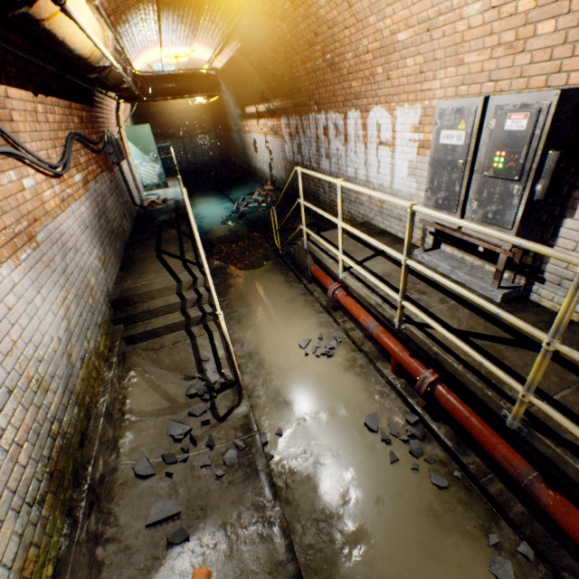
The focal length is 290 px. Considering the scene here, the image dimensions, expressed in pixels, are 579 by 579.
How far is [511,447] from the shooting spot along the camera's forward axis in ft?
7.59

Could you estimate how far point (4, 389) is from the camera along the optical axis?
1864 mm

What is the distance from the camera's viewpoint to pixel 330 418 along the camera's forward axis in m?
3.29

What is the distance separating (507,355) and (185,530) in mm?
3047

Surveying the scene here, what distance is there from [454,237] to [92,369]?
4.61 metres

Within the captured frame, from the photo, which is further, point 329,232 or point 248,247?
point 248,247

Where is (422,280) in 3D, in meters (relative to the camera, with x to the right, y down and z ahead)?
(1.70, -0.11, 3.68)

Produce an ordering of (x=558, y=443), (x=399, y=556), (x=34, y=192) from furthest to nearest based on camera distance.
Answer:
1. (x=34, y=192)
2. (x=399, y=556)
3. (x=558, y=443)

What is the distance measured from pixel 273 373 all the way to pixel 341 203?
2.40 meters

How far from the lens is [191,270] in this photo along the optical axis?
4699 mm

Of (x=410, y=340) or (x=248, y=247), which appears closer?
(x=410, y=340)

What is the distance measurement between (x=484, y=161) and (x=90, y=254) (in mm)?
4812

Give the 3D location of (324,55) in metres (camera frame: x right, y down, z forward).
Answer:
(0.59, -3.98, 4.93)

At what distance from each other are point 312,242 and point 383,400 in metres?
2.79

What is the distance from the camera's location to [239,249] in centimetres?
736

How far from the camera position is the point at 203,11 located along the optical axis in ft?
17.8

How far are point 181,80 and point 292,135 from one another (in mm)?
2945

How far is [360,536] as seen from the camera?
238cm

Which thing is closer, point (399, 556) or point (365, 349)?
point (399, 556)

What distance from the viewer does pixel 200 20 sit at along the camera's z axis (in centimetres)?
588

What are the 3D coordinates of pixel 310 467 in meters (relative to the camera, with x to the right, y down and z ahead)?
(0.21, 1.76, 2.87)

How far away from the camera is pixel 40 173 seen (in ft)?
10.1

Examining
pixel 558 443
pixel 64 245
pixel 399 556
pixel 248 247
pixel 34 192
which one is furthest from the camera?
pixel 248 247
